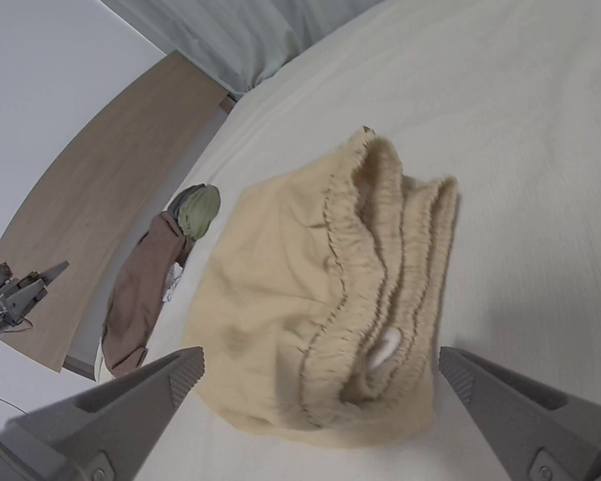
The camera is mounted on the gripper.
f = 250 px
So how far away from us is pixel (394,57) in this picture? about 32.9 cm
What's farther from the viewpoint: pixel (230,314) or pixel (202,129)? pixel (202,129)
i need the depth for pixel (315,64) about 66.0 cm
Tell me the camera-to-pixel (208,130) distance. about 121.2 cm
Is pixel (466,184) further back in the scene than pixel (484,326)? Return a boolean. true
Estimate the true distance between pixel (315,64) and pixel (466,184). about 71.3 cm
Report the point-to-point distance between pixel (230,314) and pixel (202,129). about 123.0 cm
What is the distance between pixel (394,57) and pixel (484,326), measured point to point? about 40.6 cm
